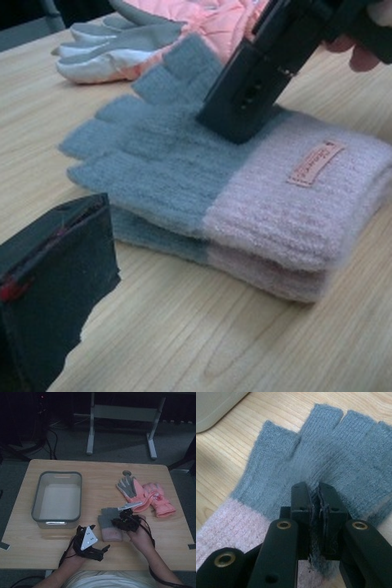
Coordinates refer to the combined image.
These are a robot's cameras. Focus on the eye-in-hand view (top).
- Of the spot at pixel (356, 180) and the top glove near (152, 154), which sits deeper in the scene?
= top glove near (152, 154)
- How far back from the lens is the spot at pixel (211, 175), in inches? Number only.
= 5.9
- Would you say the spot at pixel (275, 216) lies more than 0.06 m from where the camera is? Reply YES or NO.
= YES
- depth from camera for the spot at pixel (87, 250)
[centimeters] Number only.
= 8.0
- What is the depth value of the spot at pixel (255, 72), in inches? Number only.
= 5.4
